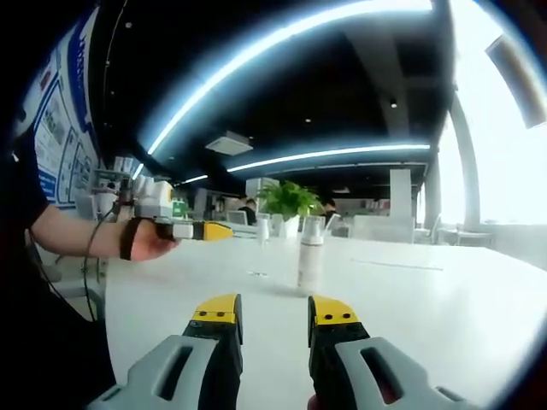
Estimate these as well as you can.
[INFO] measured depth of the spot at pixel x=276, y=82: 2.13 m.
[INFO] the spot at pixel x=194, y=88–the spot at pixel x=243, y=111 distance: 1.01 m.
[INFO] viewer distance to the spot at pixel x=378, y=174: 5.01 m.
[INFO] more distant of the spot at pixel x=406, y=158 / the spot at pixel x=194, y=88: The spot at pixel x=406, y=158.
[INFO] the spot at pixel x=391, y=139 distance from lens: 3.14 m.
